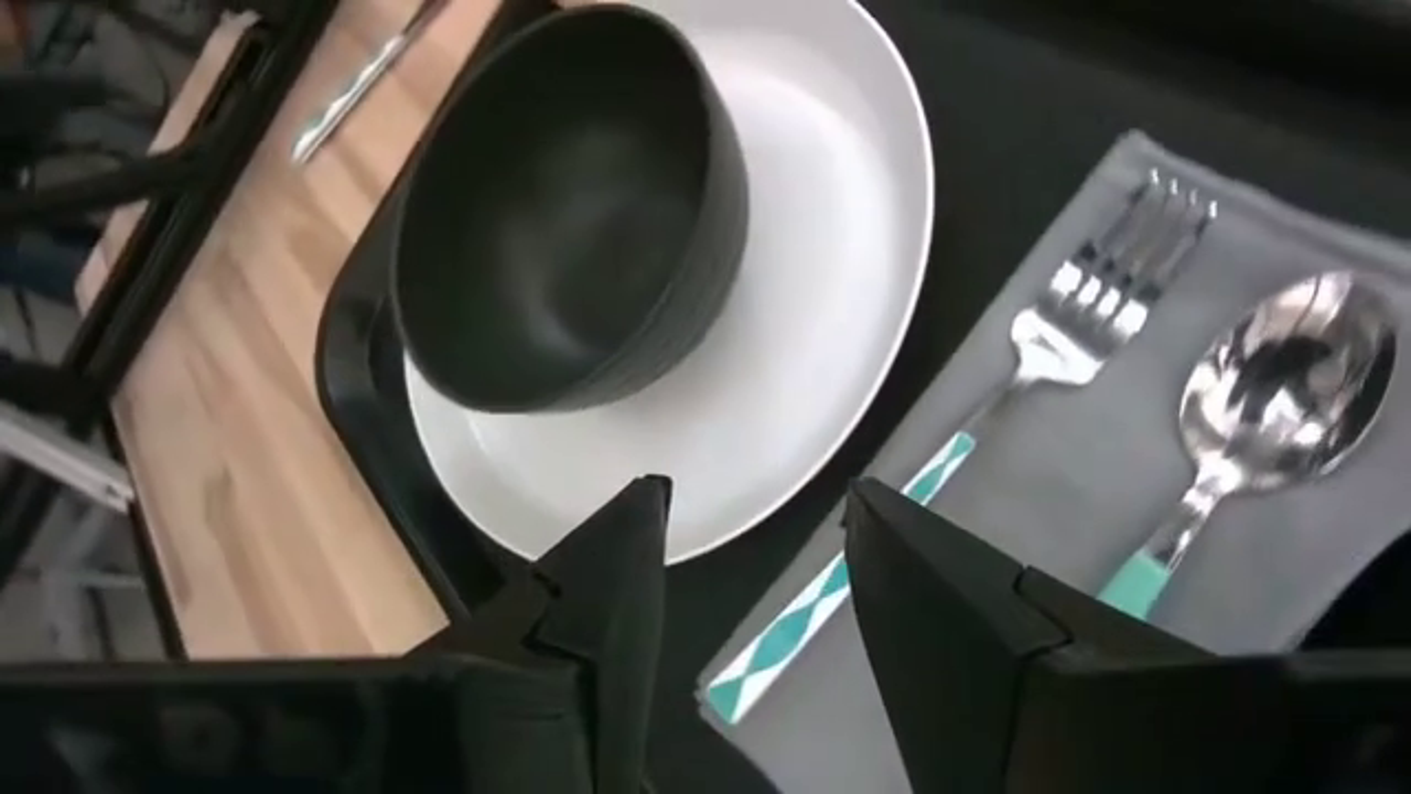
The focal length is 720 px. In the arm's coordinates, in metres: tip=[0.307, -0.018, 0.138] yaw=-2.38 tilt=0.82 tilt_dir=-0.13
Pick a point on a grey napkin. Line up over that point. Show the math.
Grey napkin: at (1065, 488)
Spot straight below the gripper: (989, 542)
Offset right in the picture ≈ 0.023 m
Offset up in the picture ≈ 0.015 m
Picture right, in the arm's axes = (cos(yaw), sin(yaw)) = (cos(-2.38), sin(-2.38)) = (-0.724, -0.690)
Picture up, in the arm's axes = (-sin(yaw), cos(yaw)) = (0.690, -0.724)
Move = offset right × picture right + offset up × picture up = 0.023 × (-0.724, -0.690) + 0.015 × (0.690, -0.724) = (-0.006, -0.027) m
Goal = tip + move = (0.307, -0.018) + (-0.006, -0.027) = (0.301, -0.045) m
Distance to move = √((-0.006)² + (-0.027)²) = 0.028 m
Lined up already (within 0.02 m)? 0.028 ≥ 0.02, so no
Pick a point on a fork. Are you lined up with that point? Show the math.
Fork: at (1085, 318)
Spot straight below the gripper: (989, 542)
Offset right in the picture ≈ 0.034 m
Offset up in the picture ≈ 0.067 m
Picture right, in the arm's axes = (cos(yaw), sin(yaw)) = (cos(-2.38), sin(-2.38)) = (-0.724, -0.690)
Picture up, in the arm's axes = (-sin(yaw), cos(yaw)) = (0.690, -0.724)
Move = offset right × picture right + offset up × picture up = 0.034 × (-0.724, -0.690) + 0.067 × (0.690, -0.724) = (0.022, -0.072) m
Goal = tip + move = (0.307, -0.018) + (0.022, -0.072) = (0.329, -0.090) m
Distance to move = √(0.022² + (-0.072)²) = 0.075 m
Lined up (within 0.02 m)? 0.075 ≥ 0.02, so no
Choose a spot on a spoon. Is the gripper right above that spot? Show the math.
Spoon: at (1286, 387)
Spot straight below the gripper: (989, 542)
Offset right in the picture ≈ 0.080 m
Offset up in the picture ≈ 0.039 m
Picture right, in the arm's axes = (cos(yaw), sin(yaw)) = (cos(-2.38), sin(-2.38)) = (-0.724, -0.690)
Picture up, in the arm's axes = (-sin(yaw), cos(yaw)) = (0.690, -0.724)
Move = offset right × picture right + offset up × picture up = 0.080 × (-0.724, -0.690) + 0.039 × (0.690, -0.724) = (-0.031, -0.083) m
Goal = tip + move = (0.307, -0.018) + (-0.031, -0.083) = (0.276, -0.101) m
Distance to move = √((-0.031)² + (-0.083)²) = 0.089 m
Lined up (within 0.02 m)? 0.089 ≥ 0.02, so no
